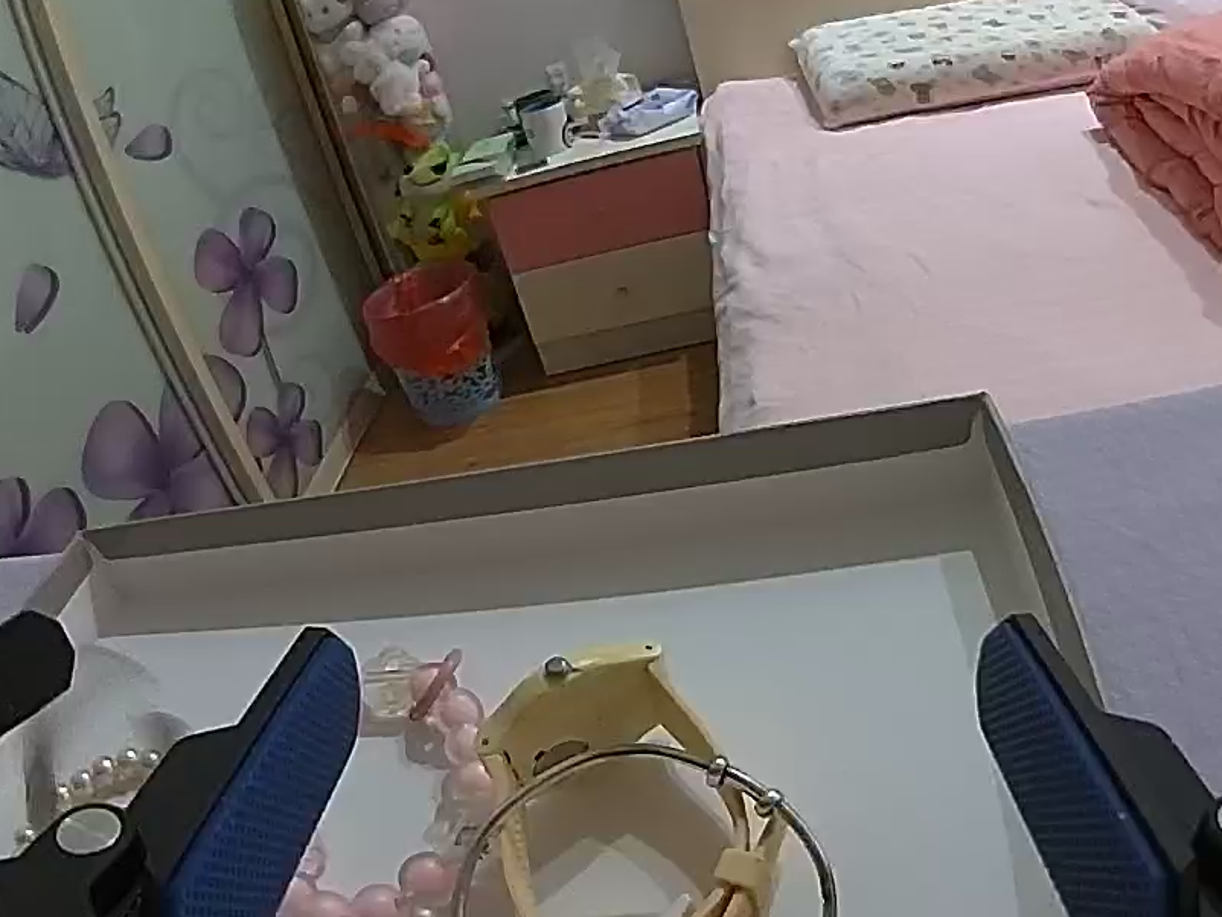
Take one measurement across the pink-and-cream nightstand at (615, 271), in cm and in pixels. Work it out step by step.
Real span ≈ 46.3 cm
Edges: (588, 139), (633, 357)
Span in the image = √((633 - 588)² + (357 - 139)²) = 223 px
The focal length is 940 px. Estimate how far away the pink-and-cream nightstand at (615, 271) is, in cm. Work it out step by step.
Distance from the camera = focal length × real span / span in the image = 940 × 46.3 / 223 = 195.2 cm
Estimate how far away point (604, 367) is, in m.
1.995
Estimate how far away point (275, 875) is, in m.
0.080
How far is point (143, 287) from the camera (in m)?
1.367
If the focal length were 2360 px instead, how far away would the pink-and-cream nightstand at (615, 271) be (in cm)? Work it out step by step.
Distance from the camera = focal length × real span / span in the image = 2360 × 46.3 / 223 = 490.0 cm
